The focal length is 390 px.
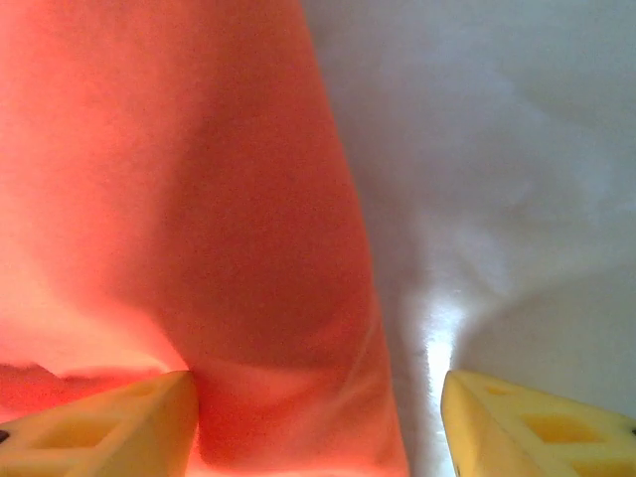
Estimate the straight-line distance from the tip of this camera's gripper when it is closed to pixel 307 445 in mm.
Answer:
20

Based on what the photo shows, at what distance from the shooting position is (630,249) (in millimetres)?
75

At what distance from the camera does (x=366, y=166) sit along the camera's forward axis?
92 millimetres

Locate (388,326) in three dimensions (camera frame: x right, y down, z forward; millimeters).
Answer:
(18, 22, 102)

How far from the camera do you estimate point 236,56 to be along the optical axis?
0.275 feet

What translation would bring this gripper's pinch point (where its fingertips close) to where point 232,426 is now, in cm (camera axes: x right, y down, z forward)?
(-2.3, 1.3, 0.9)

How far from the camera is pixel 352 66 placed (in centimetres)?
8.7

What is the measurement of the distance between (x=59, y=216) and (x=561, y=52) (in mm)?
117

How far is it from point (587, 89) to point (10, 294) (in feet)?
0.478

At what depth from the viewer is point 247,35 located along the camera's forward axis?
0.083m

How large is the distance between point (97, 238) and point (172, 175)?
27mm

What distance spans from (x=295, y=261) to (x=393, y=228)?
0.025m

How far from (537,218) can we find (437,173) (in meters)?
0.022

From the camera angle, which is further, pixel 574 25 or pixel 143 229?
pixel 143 229

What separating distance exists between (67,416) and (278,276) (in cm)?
4.9

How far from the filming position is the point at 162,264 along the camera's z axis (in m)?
0.095

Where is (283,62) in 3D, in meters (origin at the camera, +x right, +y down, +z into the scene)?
(-0.008, -0.040, 0.085)

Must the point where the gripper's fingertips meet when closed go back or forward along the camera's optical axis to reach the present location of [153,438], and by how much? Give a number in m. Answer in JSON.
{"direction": "back", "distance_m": 0.024}

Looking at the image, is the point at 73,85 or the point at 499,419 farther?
the point at 73,85

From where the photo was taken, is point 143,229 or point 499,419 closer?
point 499,419

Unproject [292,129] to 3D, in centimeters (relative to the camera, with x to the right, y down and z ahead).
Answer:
(-0.6, -2.5, 8.8)

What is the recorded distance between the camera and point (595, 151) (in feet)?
0.239

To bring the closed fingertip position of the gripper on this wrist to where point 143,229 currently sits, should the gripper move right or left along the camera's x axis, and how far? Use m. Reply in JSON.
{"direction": "left", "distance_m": 0.043}

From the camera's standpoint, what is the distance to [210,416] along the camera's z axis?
103 millimetres

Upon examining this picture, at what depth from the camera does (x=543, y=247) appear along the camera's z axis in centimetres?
8.1
